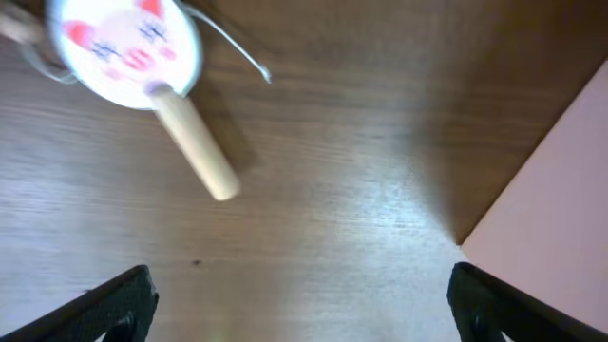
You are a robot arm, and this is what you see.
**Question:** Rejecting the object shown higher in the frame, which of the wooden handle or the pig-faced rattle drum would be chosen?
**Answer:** the wooden handle

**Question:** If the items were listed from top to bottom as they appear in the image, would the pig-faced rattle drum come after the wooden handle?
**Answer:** no

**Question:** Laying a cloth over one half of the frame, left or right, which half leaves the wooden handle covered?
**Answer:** left

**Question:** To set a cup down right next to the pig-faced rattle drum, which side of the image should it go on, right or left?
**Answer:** left

